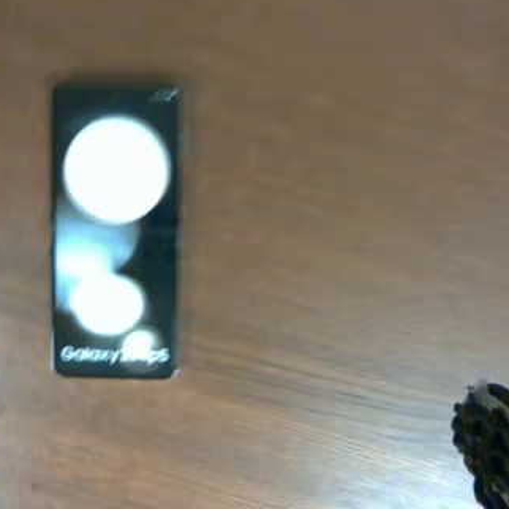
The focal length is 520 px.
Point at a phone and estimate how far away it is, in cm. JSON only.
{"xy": [116, 116], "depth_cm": 28.7}
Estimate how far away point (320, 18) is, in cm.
29.3
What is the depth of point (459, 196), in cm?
30.5
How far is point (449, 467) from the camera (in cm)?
31.7
